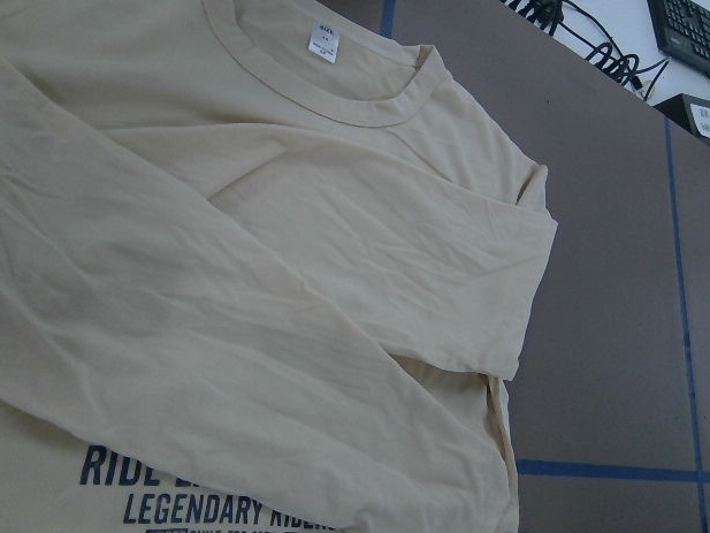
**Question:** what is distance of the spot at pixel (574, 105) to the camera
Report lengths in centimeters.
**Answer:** Roughly 52.3cm

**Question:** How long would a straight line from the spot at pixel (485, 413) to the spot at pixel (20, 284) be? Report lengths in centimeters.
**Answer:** Roughly 28.5cm

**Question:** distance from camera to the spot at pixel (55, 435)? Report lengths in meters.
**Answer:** Roughly 0.231m

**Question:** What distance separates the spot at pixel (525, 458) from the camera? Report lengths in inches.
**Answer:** Roughly 15.0in

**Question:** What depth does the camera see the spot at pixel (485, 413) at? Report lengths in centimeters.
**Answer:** Roughly 36.5cm

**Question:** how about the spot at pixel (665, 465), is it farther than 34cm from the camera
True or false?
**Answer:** True

